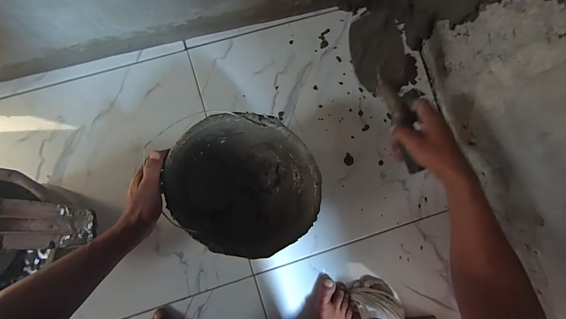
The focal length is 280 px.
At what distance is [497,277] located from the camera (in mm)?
325

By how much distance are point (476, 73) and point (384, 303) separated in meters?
0.453

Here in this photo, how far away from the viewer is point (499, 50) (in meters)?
0.420

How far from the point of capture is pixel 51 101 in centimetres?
58.6

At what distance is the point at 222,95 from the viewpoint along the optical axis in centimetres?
60.2

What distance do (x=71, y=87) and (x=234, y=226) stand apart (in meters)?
0.458

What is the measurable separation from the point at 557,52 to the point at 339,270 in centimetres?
50.2

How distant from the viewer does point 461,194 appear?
36.0 centimetres

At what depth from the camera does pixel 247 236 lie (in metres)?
0.454

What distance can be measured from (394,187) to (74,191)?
0.679 meters

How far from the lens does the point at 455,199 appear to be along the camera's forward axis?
0.370m

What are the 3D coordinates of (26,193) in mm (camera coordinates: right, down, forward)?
(-397, 53, 430)

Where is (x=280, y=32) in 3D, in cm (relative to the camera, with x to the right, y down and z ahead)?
(-0.5, -28.1, 61.6)

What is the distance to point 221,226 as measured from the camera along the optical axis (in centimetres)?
46.2

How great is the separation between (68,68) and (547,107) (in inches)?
32.57

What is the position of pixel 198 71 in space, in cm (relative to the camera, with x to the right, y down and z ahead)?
(-18.3, -19.1, 60.3)

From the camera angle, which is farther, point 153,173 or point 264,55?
point 264,55

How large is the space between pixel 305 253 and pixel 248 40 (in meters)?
0.481

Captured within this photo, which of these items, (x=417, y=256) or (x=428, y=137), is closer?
(x=428, y=137)

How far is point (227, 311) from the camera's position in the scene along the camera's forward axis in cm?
57.8
